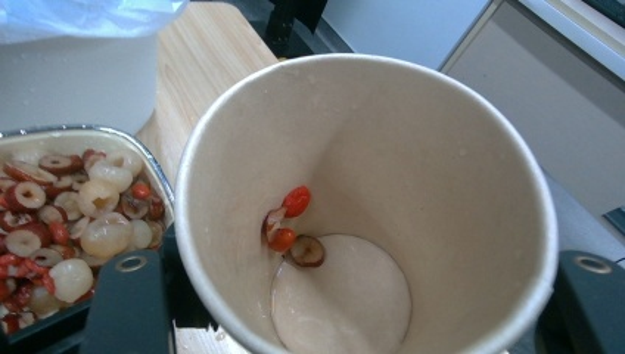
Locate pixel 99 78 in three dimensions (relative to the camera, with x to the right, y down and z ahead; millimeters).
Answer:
(-177, -81, 265)

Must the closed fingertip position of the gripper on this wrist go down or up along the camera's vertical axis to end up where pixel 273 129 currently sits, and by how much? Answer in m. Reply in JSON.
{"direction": "up", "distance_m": 0.022}

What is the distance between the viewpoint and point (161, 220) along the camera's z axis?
0.676 feet

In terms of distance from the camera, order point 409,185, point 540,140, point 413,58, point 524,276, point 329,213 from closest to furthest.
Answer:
point 524,276 < point 409,185 < point 329,213 < point 540,140 < point 413,58

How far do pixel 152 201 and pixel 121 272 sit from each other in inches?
5.86

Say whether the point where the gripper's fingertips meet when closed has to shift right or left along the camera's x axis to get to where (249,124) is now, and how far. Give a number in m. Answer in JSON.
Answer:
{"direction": "left", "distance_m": 0.027}

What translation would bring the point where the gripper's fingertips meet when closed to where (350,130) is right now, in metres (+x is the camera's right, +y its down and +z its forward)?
(0.005, -0.023, 0.004)

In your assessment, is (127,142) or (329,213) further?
(127,142)

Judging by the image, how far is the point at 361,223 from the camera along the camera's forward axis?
0.528 feet

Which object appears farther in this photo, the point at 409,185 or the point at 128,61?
the point at 128,61

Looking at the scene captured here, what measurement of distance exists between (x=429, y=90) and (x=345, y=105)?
0.027 meters

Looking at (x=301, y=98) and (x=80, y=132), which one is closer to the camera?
(x=301, y=98)

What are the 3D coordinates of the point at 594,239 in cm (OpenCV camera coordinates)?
(131.9, 29.3, 148.2)

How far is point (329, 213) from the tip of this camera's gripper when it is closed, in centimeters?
5.0

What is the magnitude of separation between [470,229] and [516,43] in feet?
4.470

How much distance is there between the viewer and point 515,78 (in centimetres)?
119.2

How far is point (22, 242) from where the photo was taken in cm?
15.1

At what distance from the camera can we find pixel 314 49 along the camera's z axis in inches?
68.82

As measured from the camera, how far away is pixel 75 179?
0.655 ft

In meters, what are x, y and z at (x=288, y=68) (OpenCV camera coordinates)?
(-0.007, -0.030, 0.090)

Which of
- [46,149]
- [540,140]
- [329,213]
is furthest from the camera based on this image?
[540,140]

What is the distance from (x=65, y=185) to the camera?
0.609ft

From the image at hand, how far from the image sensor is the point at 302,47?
1.726 m

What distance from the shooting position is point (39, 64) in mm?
214

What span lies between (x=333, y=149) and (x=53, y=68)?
0.224m

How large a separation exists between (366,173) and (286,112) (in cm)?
4.9
